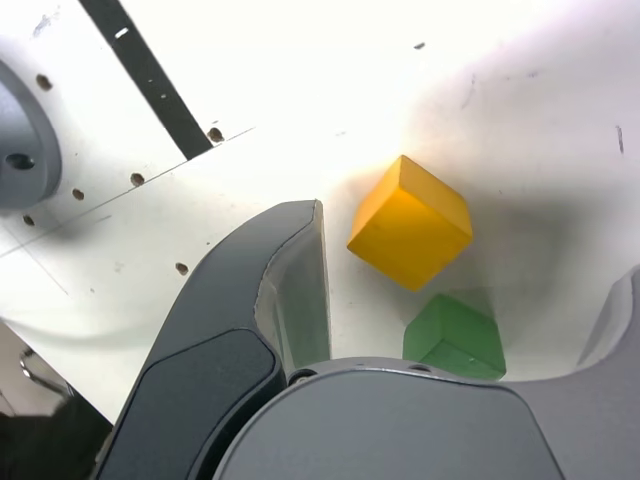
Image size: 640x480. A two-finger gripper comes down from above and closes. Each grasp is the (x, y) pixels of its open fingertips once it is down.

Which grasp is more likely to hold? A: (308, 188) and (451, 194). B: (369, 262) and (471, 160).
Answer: B

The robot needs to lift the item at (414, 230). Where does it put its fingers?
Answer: [[333, 178], [467, 258]]

